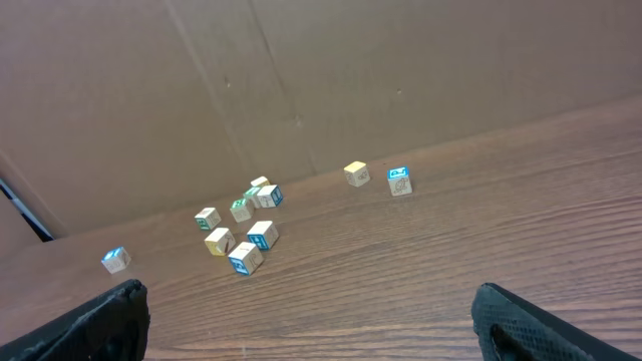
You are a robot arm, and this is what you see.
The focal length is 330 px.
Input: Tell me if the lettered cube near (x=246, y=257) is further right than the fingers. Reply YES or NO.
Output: NO
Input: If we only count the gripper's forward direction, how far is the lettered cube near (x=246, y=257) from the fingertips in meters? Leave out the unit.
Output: 0.277
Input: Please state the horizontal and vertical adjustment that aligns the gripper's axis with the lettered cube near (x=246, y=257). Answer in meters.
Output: 0.097 left; 0.202 down
